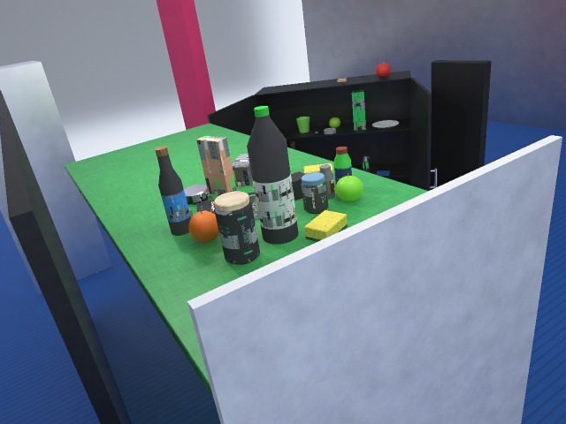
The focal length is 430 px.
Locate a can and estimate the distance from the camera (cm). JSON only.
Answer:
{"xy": [196, 193], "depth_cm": 127.9}

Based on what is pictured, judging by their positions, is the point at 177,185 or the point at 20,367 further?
the point at 20,367

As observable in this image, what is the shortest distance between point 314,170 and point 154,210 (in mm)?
501

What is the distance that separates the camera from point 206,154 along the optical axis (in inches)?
50.57

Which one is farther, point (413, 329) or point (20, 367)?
point (20, 367)

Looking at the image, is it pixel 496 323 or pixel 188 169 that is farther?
pixel 188 169

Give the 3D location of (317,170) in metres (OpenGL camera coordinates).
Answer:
(0.104, 0.125, -1.320)

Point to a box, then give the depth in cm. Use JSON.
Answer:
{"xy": [217, 164], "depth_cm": 127.5}

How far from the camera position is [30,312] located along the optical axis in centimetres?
230.3

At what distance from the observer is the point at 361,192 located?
1.146 meters

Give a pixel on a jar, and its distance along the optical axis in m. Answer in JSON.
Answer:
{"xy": [314, 193], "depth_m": 1.100}

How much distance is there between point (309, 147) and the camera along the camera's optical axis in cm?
288.3

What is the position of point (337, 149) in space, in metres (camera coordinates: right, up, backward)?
(0.147, 0.170, -1.191)

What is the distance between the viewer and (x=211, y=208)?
1.220 m

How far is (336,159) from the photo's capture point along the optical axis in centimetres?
120.3

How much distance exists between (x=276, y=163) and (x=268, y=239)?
0.627ft

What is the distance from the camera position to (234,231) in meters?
0.909

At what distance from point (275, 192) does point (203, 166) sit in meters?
0.437

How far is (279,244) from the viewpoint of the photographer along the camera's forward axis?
1013mm

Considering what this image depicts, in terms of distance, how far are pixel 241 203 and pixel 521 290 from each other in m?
0.623
